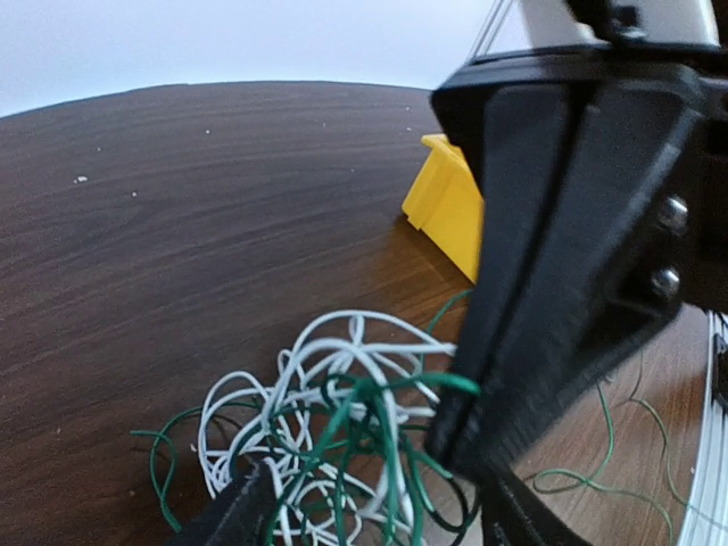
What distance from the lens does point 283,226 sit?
0.934ft

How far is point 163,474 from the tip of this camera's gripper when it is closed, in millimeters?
117

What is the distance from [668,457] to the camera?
0.256 m

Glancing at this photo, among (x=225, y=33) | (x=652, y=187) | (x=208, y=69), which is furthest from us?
(x=208, y=69)

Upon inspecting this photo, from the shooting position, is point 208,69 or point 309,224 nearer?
point 309,224

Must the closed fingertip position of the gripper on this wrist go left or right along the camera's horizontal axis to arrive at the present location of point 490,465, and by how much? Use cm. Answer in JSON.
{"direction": "right", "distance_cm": 1.8}

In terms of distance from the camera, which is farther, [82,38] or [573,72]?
[82,38]

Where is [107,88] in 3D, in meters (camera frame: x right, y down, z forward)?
(-0.328, -0.242, 0.352)

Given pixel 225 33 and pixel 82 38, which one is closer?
pixel 82 38

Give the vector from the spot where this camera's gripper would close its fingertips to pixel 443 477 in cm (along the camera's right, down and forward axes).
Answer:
(3.8, 5.4, 10.0)

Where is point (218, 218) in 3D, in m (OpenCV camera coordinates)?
(-0.115, -0.049, 0.267)

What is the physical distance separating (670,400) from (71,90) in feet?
2.512

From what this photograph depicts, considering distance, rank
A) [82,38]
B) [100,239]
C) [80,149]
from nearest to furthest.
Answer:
1. [100,239]
2. [80,149]
3. [82,38]

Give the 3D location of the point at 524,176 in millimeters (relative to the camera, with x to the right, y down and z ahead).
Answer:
(28, -20, 65)

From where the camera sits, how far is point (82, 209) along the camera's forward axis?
22.4 cm

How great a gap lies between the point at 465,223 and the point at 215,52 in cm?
40.9

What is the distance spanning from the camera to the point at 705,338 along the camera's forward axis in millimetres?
455

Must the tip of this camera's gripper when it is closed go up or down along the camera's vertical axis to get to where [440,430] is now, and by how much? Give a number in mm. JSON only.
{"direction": "up", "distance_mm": 28}

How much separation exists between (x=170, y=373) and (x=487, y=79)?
0.193 metres

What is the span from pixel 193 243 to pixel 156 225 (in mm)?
34

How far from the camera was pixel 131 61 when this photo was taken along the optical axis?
0.353m

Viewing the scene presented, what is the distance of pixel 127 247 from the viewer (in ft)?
0.721

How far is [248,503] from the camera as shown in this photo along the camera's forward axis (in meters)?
0.068

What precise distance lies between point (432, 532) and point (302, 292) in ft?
0.544

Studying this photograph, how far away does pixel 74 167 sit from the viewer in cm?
24.6

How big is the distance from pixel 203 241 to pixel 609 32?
9.98 inches

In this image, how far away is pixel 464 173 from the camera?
0.279m
